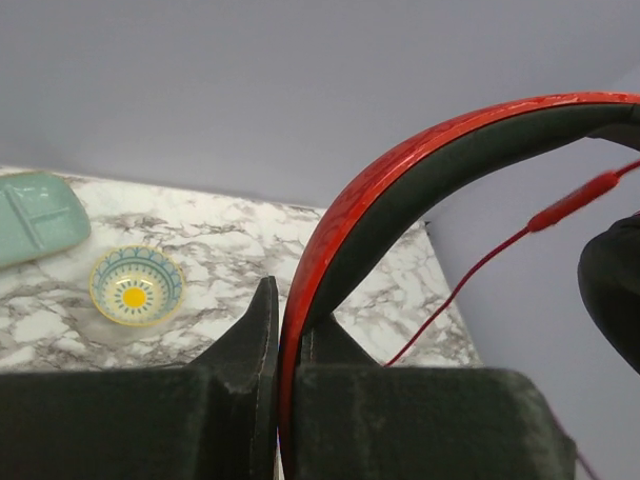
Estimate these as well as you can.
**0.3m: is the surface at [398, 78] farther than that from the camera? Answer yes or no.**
yes

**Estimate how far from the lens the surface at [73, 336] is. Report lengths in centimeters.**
approximately 53.8cm

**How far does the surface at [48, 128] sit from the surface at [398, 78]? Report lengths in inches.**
approximately 20.6in

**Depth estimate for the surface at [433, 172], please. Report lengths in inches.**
approximately 3.8in

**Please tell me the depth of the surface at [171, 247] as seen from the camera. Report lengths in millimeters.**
approximately 681mm

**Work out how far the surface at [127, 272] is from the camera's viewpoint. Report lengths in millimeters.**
approximately 599mm

